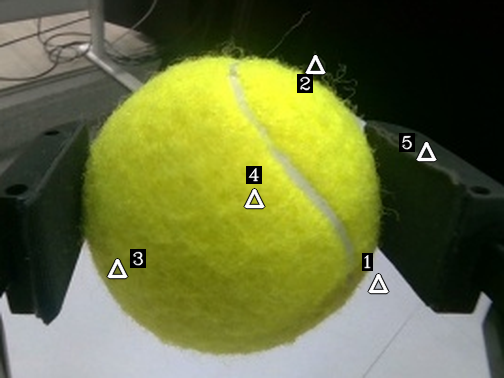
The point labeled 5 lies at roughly 10cm from the camera.
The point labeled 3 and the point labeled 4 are 4cm apart.
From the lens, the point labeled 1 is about 43cm away.
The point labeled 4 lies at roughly 8cm from the camera.
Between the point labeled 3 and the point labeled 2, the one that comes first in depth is the point labeled 3.
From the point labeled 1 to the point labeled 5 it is 36cm.
